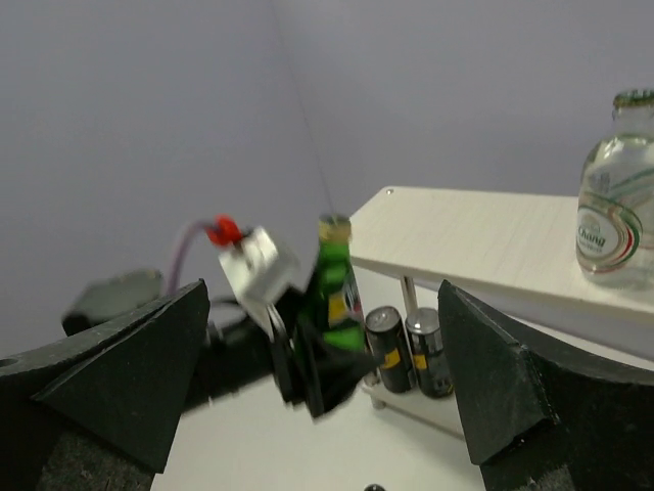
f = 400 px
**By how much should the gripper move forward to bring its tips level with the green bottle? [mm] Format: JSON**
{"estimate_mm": 95}

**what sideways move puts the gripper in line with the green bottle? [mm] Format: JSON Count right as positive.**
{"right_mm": 4}

